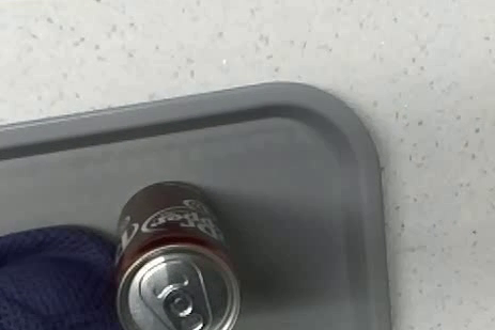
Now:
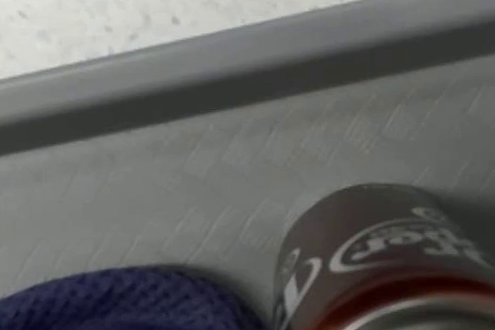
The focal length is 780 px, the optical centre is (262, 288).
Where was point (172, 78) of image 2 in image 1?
[79, 132]
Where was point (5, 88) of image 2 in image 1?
out of view
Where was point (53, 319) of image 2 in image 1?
[11, 255]
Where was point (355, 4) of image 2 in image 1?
[173, 99]
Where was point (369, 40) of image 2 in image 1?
[180, 117]
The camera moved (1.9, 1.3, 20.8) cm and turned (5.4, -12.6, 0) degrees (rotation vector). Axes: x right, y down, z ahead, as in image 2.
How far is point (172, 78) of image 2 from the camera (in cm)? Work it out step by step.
Match in image 1: (79, 132)
Lens distortion: small
Without the rotation = (79, 132) rotated by (-5.4, 12.6, 0) degrees = (255, 211)
Shift in y = 211 - 78 = 133 px
Pixels from centre = 211 - 288 = -77 px
Depth = (focal length × move down - pixels from centre × move ahead) / shift = (780 × 1.3 - (-77) × 20.8) / 133 = (1014 - (-1601.6)) / 133 = 2615.6 / 133 = 19.7 cm
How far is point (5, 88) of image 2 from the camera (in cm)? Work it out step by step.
Match in image 1: out of view, so can't triangulate
Depth ≈ 20.6 cm
